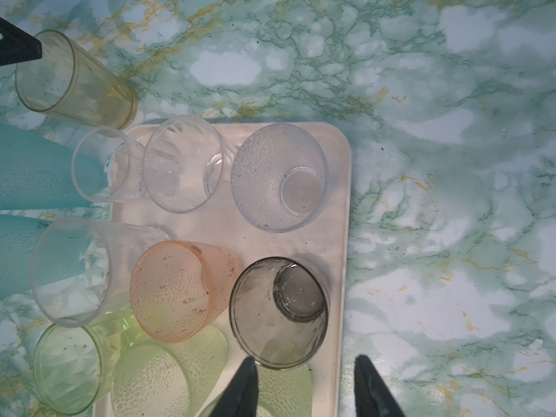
In image terms, to be aligned with the gripper, the amber tumbler must travel to the right.
The gripper backs away from the tray @ 215,223 by moving to the right.
